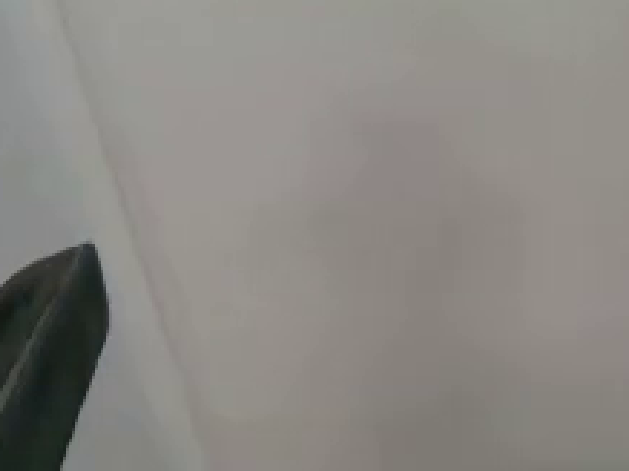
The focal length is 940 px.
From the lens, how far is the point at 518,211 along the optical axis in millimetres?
601

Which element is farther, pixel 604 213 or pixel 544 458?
pixel 544 458

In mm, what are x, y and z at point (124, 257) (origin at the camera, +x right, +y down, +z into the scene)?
(-128, 16, 656)

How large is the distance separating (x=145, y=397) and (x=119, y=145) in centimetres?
22.5

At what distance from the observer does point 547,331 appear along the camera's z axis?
2.145ft

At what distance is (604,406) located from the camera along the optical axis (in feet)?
2.260

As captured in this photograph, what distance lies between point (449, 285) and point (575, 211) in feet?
0.335

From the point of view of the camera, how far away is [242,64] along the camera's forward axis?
57.6cm

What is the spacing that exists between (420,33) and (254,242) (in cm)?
18.9

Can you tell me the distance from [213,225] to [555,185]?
8.94 inches

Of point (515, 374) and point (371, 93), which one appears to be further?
point (515, 374)

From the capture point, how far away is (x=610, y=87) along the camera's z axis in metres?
0.544

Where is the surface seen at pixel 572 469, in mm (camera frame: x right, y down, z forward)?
(210, 189, 734)

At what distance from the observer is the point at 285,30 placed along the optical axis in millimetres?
557

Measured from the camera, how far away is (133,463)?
723 mm

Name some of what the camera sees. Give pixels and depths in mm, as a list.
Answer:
- cabinet doors [423,162]: 591 mm

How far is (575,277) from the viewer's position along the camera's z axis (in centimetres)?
62.4
